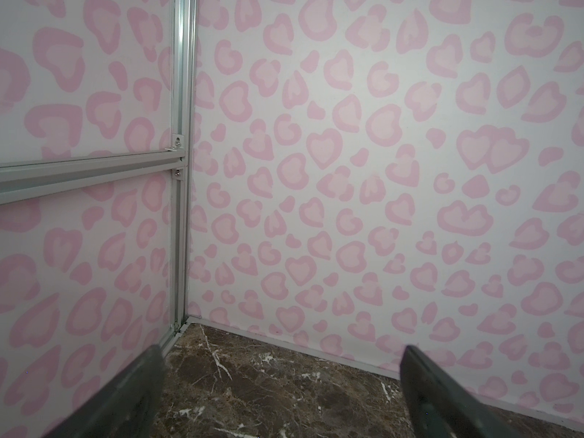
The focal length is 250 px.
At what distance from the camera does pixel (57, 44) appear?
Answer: approx. 26.9 cm
